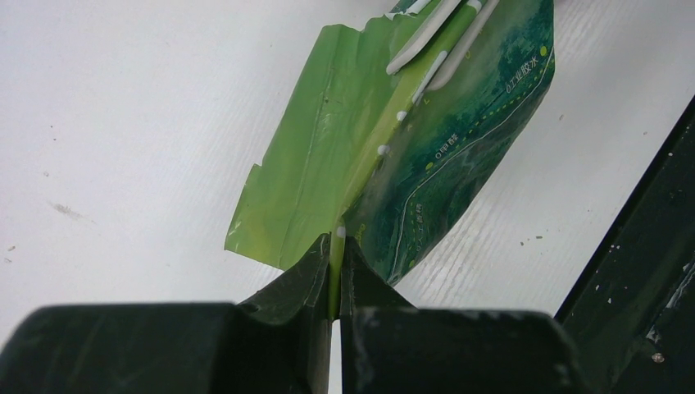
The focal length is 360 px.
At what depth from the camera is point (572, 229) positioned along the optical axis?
0.294 metres

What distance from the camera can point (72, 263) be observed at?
1.076ft

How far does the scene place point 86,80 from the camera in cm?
32.0

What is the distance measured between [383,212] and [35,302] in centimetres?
36.7

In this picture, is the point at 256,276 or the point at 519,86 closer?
the point at 519,86

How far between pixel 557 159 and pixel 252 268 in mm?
277

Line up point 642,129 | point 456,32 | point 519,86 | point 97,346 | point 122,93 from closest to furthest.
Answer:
point 97,346, point 456,32, point 519,86, point 642,129, point 122,93

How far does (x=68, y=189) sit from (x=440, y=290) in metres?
0.350

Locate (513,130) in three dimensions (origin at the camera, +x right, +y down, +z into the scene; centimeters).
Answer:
(9.2, -4.0, 20.2)

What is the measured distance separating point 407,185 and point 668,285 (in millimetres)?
271

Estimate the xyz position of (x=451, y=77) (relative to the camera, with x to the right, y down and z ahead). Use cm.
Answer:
(4.2, -5.2, 15.0)

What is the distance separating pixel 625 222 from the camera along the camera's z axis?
29.2 centimetres

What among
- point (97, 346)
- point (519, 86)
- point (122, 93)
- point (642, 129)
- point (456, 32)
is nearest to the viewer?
point (97, 346)

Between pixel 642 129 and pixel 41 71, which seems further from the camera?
pixel 41 71

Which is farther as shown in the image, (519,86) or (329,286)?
(519,86)

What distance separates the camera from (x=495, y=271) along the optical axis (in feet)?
0.986

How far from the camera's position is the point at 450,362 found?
0.030 meters

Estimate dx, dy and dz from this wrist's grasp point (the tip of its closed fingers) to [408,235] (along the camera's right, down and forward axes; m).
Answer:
(0.035, 0.002, 0.041)

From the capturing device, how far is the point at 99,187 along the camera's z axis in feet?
1.060

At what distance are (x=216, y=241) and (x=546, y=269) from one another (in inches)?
11.25

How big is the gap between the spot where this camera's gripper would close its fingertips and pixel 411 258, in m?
0.064

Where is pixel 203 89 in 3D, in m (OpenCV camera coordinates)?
(-0.131, -0.099, 0.312)

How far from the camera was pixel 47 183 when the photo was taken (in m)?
0.326

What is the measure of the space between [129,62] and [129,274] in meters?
0.192

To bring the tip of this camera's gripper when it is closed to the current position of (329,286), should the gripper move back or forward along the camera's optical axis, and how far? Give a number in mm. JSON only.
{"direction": "back", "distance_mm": 44}

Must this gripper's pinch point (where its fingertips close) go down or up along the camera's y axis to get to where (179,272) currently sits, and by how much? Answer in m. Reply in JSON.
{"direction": "down", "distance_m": 0.048}

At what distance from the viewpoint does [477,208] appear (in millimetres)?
299
